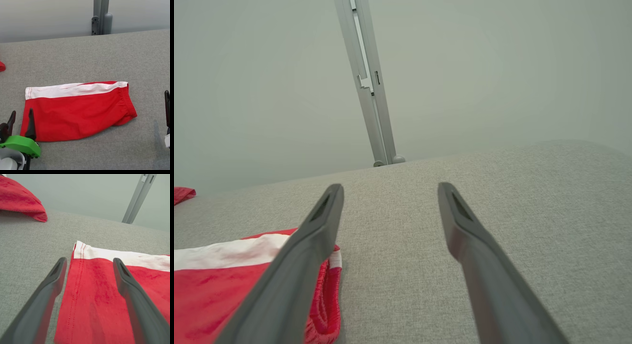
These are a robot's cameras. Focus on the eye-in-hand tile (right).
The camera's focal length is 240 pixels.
The garment near (186, 291) appears at a camera distance of 228mm.
Pixel (561, 278) is at a depth of 212mm.
The range from the camera to pixel (546, 225) is 267mm.
Pixel (569, 64) has a depth from the camera of 633mm.
The range from the camera to pixel (521, 60) is 628mm.
Straight-line distance, the garment near (186, 291) to pixel (208, 138): 658mm.
Relative to the camera, pixel (338, 280) sits at a depth of 226mm.
The camera sees pixel (208, 138) at a depth of 697mm.
